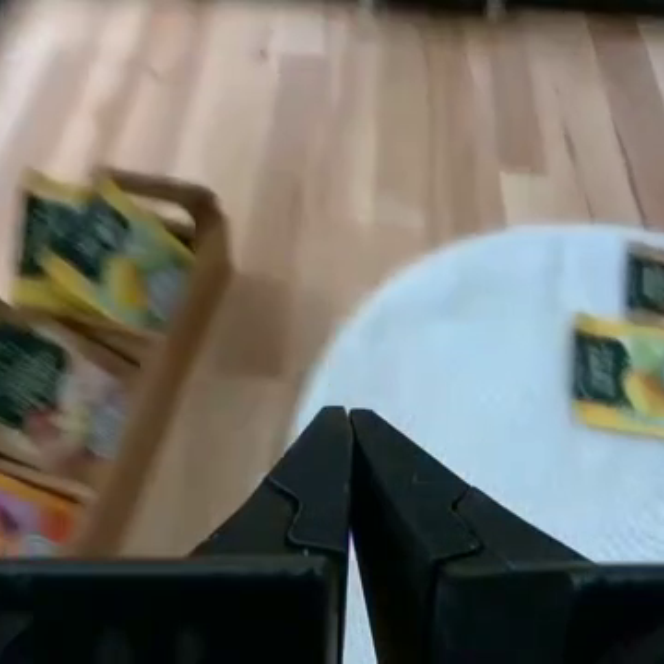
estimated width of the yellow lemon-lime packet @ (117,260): 6.3 cm
